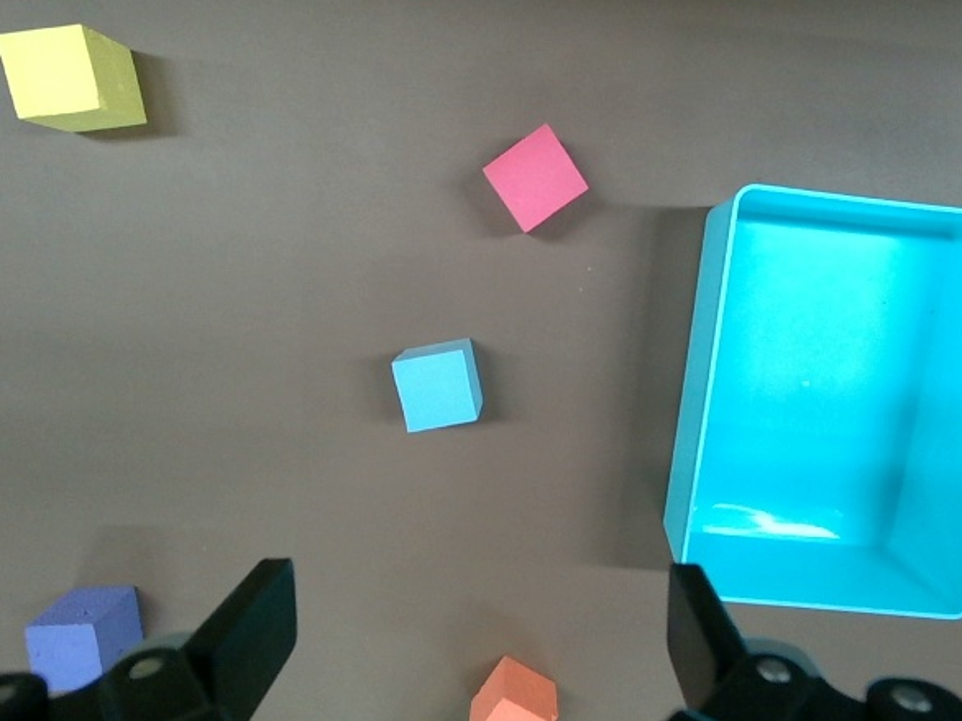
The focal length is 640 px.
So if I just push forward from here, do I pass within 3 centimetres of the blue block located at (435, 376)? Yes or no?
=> No
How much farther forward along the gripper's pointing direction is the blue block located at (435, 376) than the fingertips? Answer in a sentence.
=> The blue block located at (435, 376) lies ahead of the gripper tips, along the gripper axis, by 343 millimetres.
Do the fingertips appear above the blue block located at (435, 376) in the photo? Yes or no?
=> No.
